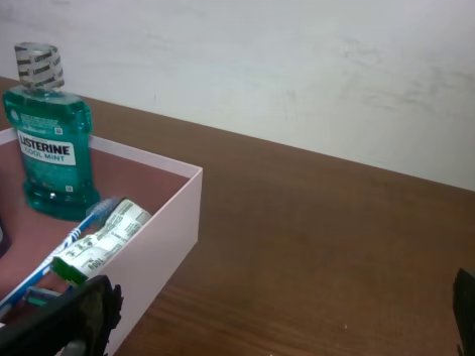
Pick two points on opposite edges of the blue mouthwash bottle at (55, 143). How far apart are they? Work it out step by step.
Actual size ≈ 17.5 cm
Edge pixels: (31, 43), (73, 219)
Size in the image = √((73 - 31)² + (219 - 43)²) = 181 px
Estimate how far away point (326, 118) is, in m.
0.60
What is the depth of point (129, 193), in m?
0.35
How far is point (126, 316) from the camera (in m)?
0.24
